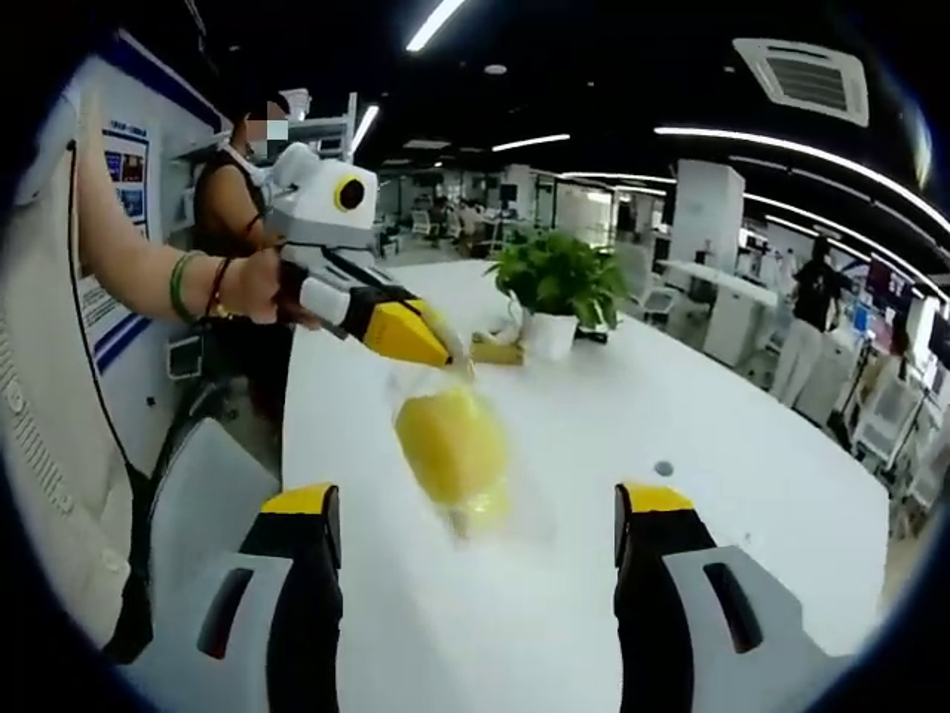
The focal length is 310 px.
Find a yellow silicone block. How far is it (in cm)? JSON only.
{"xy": [450, 434], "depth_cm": 16.5}
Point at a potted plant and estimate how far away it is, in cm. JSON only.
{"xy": [566, 282], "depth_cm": 69.0}
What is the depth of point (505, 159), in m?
5.338
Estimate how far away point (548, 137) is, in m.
4.459
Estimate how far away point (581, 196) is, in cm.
529.3
